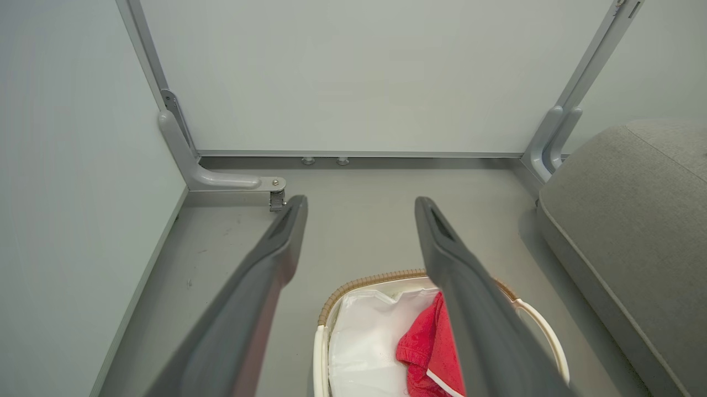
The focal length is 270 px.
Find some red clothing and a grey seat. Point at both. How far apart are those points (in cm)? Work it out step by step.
Red clothing: pixel (426, 352), depth ≈ 37.7 cm
Grey seat: pixel (622, 205), depth ≈ 43.2 cm
Gap across the image ≈ 39.8 cm
Depth gap = 43.2 - 37.7 = 5.5 cm
Total distance = √(gap across the image² + depth gap²) = √(39.8² + 5.5²) = 40.2 cm
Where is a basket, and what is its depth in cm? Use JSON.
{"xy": [409, 280], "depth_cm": 41.1}
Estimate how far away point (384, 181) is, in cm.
77.6
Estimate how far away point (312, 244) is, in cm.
59.9
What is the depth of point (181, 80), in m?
0.55
